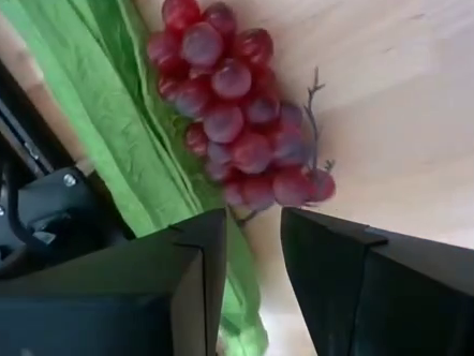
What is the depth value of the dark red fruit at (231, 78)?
Approximately 15.0 cm.

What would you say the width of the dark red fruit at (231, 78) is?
Approximately 1.7 cm.

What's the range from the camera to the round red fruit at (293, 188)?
Approximately 17.6 cm.

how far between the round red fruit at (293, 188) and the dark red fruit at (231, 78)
Approximately 6.4 cm.

